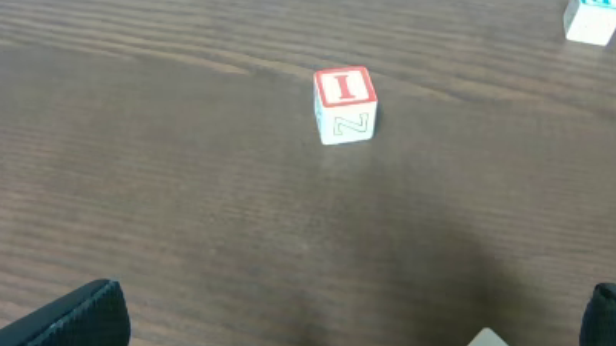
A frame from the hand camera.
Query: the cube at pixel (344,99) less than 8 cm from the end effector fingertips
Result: No.
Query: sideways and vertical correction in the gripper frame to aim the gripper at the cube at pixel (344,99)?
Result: Left by 0.3 cm, down by 2.9 cm.
